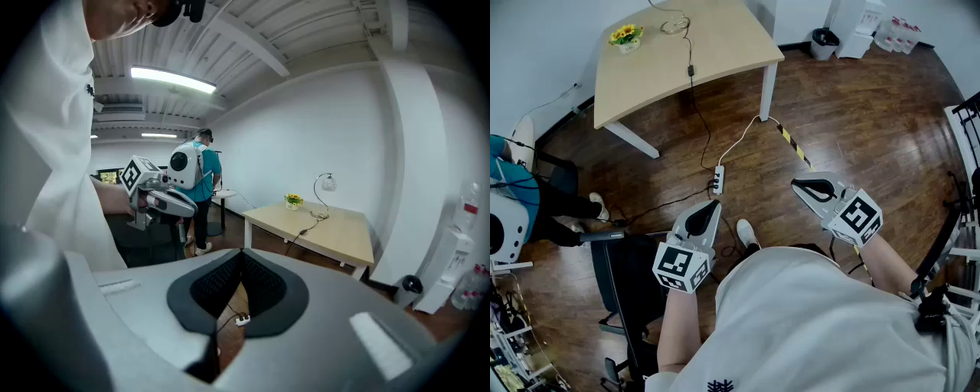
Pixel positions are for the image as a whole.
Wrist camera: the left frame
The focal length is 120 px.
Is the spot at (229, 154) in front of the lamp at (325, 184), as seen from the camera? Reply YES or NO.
NO

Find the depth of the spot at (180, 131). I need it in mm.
about 4149mm

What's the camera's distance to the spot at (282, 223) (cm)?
about 82.2cm

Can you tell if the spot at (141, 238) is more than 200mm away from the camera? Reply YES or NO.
YES

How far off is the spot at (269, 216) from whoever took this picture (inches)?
about 36.6in

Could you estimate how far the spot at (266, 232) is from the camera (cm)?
about 200.5cm

